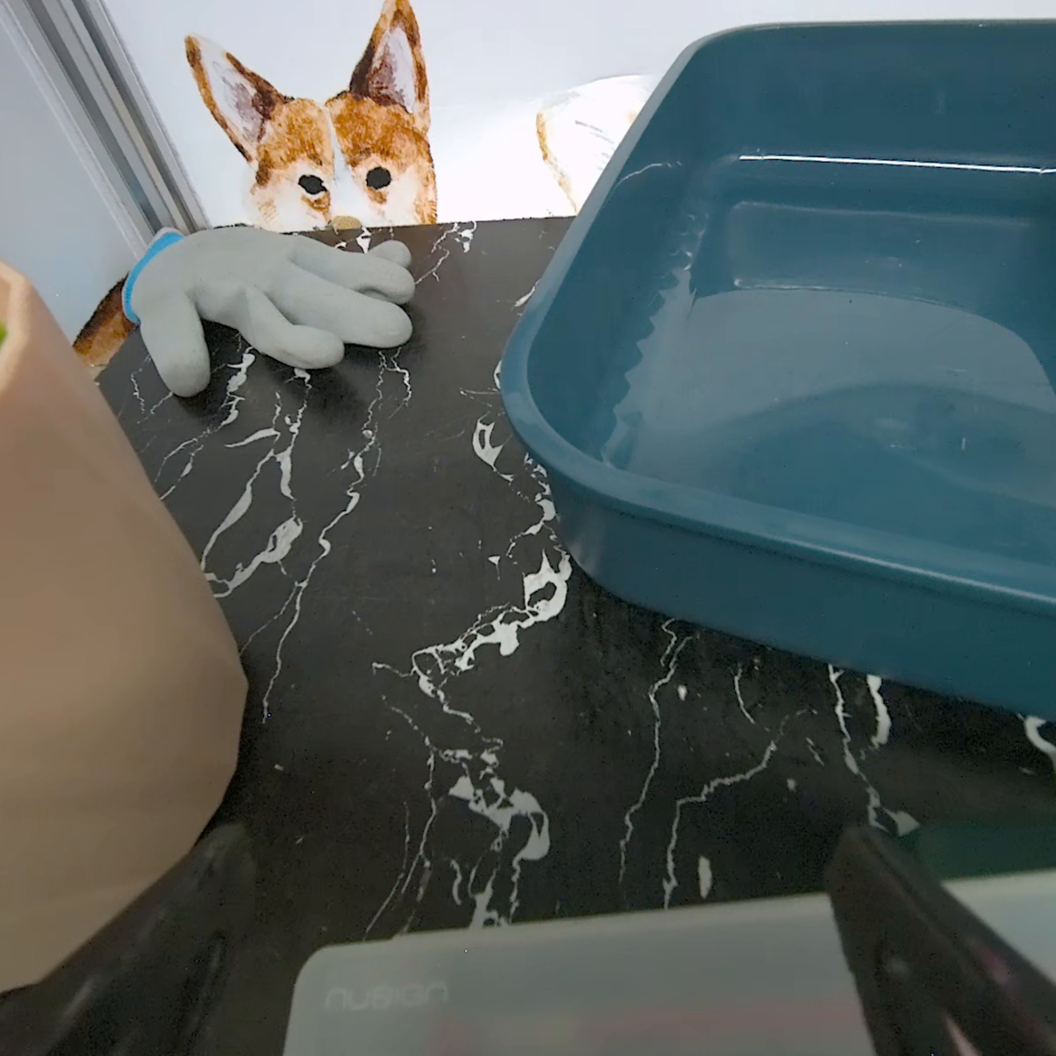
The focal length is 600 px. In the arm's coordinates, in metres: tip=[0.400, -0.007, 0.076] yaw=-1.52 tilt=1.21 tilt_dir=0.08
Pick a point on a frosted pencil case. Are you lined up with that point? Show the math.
Frosted pencil case: pixel (564, 997)
Where the gripper would land if lowered straight down: (561, 909)
Error right in the image ≈ 0.001 m
Error up in the image ≈ -0.014 m
Image right, in the arm's axes = (cos(yaw), sin(yaw)) = (cos(-1.52), sin(-1.52)) = (0.051, -0.999)
Image up, in the arm's axes = (-sin(yaw), cos(yaw)) = (0.999, 0.051)
Move = error right × image right + error up × image up = 0.001 × (0.051, -0.999) + (-0.014) × (0.999, 0.051) = (-0.014, -0.002) m
Goal = tip + move = (0.400, -0.007) + (-0.014, -0.002) = (0.386, -0.009) m
Distance to move = √((-0.014)² + (-0.002)²) = 0.014 m
Lined up (within 0.02 m)? 0.014 < 0.02, so yes
